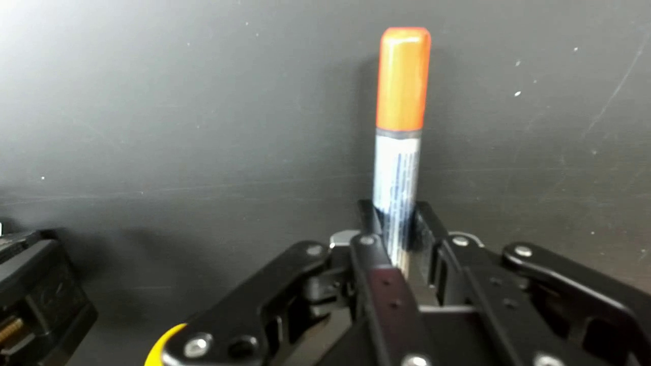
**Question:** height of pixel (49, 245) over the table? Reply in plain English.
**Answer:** Measured up from the table, pixel (49, 245) is at 31 millimetres.

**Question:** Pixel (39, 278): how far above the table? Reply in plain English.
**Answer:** Relative to the table, the height of pixel (39, 278) is 46 millimetres.

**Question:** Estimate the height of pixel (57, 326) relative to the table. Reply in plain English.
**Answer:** Relative to the table, the height of pixel (57, 326) is 49 millimetres.

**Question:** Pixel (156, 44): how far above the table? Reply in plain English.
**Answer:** Pixel (156, 44) is 0 millimetres above the table.

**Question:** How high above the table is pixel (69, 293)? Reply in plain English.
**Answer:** Relative to the table, the height of pixel (69, 293) is 36 millimetres.

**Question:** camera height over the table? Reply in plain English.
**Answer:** The lens's height over the table is 176 millimetres.

